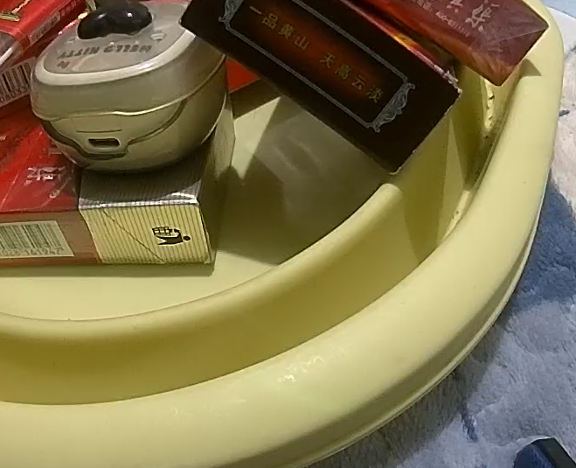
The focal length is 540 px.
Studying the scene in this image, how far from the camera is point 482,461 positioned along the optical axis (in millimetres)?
116

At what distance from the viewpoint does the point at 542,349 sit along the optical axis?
0.132m

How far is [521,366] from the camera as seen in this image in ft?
0.428

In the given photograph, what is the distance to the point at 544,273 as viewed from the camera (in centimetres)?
14.7

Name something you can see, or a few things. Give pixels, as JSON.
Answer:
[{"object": "dark box", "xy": [320, 62]}, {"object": "pale yellow basin", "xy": [197, 420]}, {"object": "silver tin", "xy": [135, 97]}]
